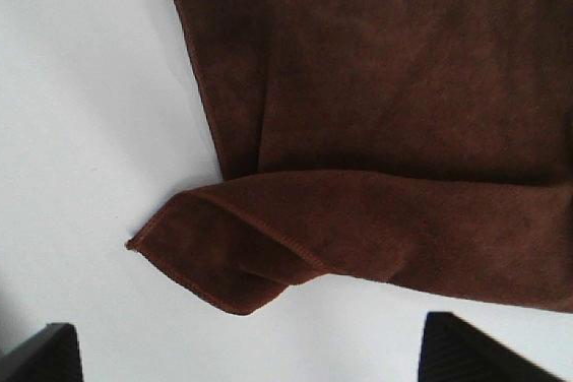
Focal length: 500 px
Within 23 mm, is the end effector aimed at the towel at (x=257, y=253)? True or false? False
